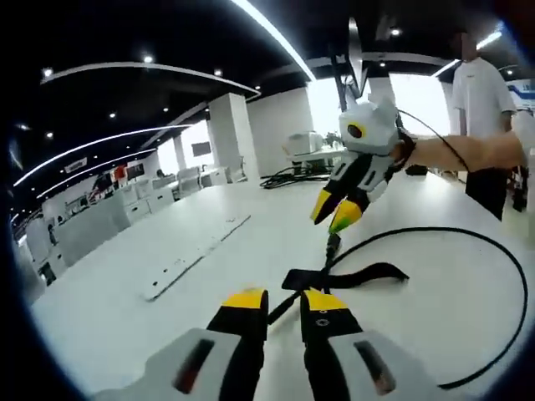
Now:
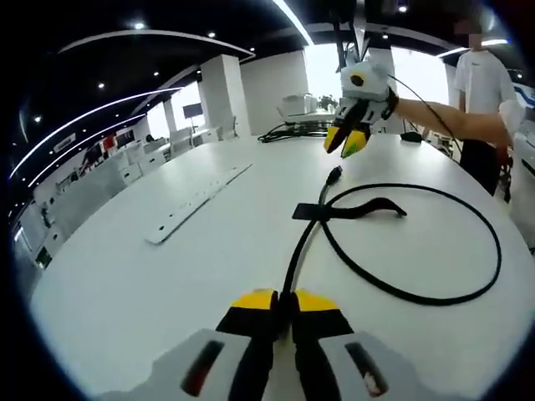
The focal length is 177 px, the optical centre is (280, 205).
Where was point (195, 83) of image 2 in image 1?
[203, 121]
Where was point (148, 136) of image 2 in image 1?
[158, 171]
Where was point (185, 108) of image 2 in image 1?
[194, 146]
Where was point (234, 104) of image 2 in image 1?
[241, 144]
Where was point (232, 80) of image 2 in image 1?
[239, 119]
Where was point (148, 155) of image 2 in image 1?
[156, 192]
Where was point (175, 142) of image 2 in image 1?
[183, 180]
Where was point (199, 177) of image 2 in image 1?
[197, 228]
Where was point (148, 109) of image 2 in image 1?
[158, 144]
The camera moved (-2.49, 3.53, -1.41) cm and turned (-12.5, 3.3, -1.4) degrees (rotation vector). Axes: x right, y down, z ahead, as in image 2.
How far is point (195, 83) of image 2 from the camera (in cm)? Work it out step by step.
Same point in image 1: (203, 121)
Lens distortion: too large to triangulate
Depth ≈ 403.5 cm
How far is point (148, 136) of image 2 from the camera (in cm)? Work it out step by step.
Same point in image 1: (158, 171)
Lens distortion: too large to triangulate
Depth ≈ 344.1 cm
